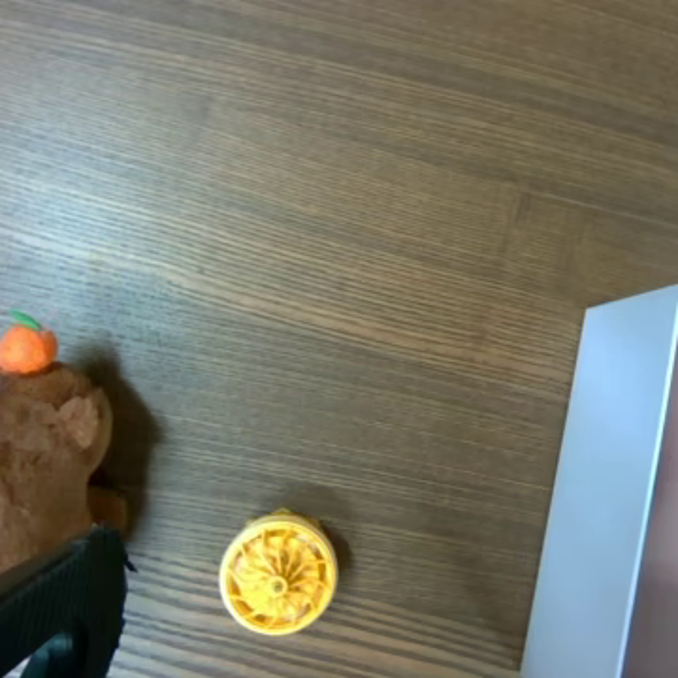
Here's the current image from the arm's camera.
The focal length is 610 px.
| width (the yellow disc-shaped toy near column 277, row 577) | 0.052 meters. |
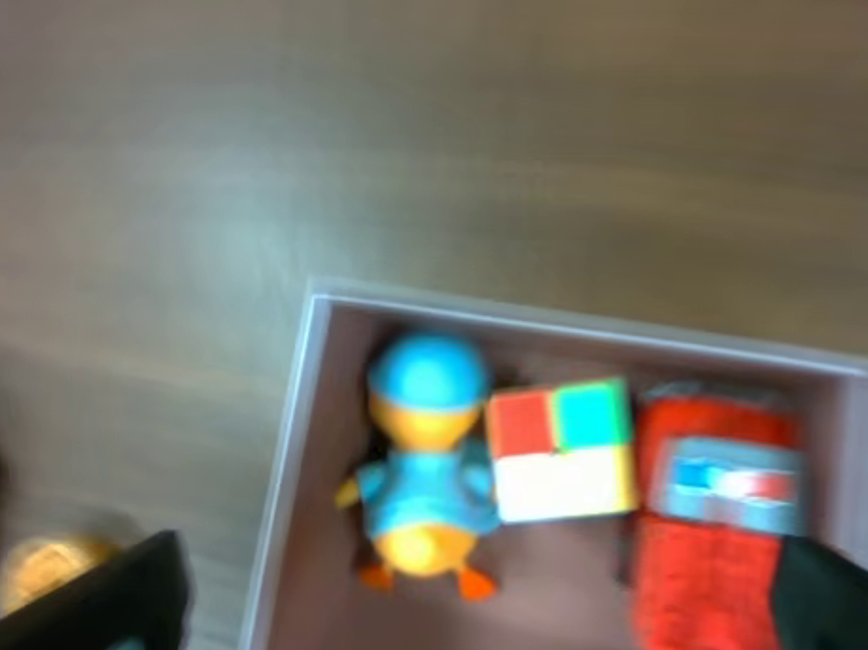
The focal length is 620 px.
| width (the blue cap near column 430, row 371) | 0.034 meters. |
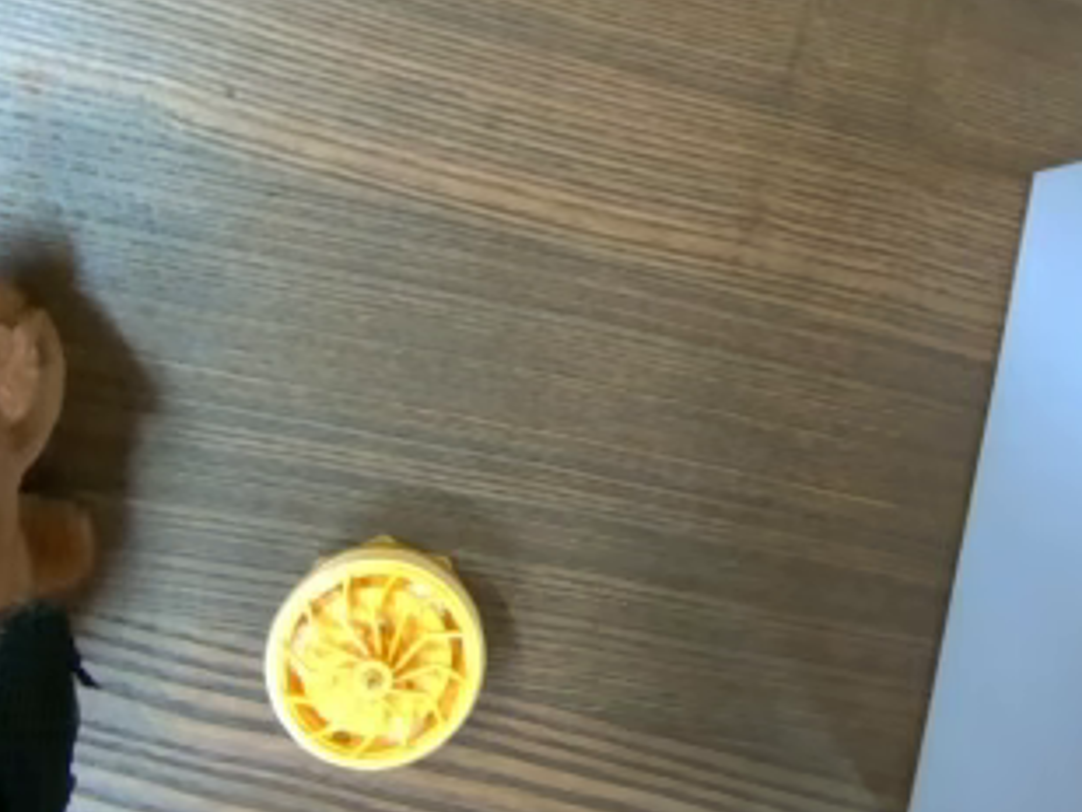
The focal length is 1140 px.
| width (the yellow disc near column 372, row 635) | 0.052 meters. |
